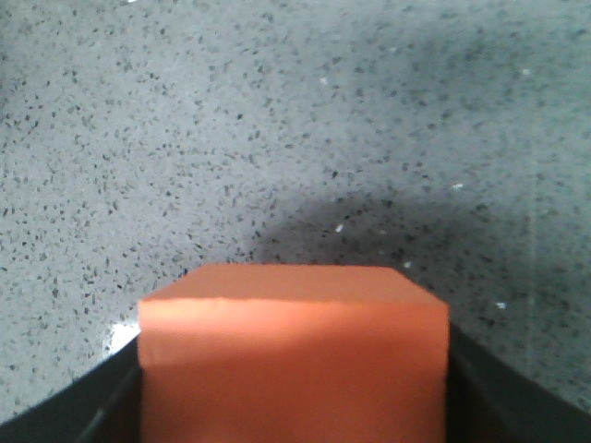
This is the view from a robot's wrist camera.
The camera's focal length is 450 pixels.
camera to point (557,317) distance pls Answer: roughly 16.0 centimetres
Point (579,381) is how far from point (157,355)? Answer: roughly 14.8 centimetres
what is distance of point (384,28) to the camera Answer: roughly 17.2 centimetres
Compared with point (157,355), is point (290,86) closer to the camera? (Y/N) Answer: N
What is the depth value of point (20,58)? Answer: roughly 18.5 centimetres
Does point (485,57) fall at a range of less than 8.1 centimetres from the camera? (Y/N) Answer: N
